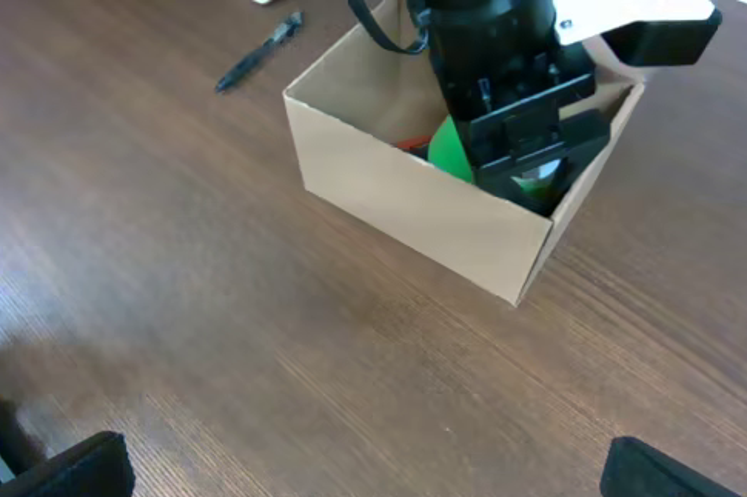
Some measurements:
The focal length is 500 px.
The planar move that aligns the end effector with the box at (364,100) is 0.6 centimetres to the left and 3.1 centimetres up.
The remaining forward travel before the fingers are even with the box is 36.0 centimetres.
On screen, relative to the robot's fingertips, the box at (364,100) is higher.
